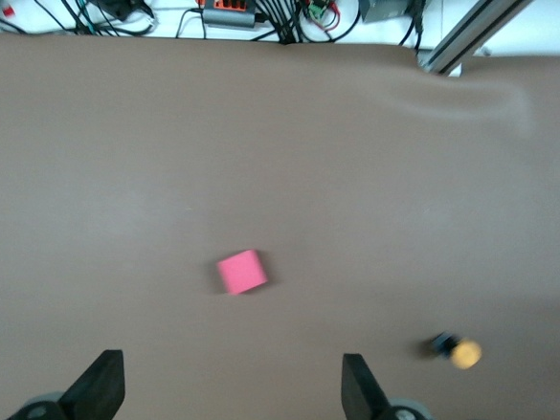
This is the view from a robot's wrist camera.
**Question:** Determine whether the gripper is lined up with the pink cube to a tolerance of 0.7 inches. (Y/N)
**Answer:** N

